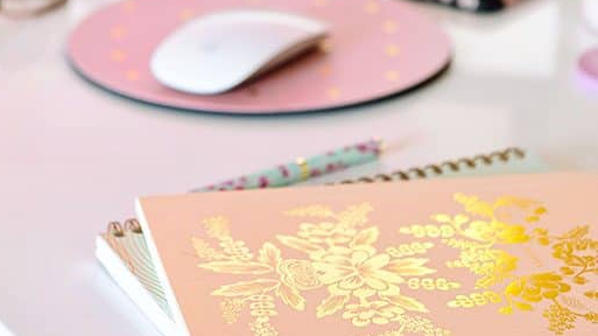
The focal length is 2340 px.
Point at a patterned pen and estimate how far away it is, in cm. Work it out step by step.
Location: (303, 168)
Opposite edges: (194, 189), (380, 149)
Size in pixels = √((380 - 194)² + (189 - 149)²) = 190 px
True size ≈ 10.1 cm
Depth = focal length × true size / size in pixels = 2340 × 10.1 / 190 = 124.4 cm
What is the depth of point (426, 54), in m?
1.372
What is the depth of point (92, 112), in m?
1.320
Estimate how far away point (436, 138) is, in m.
1.288
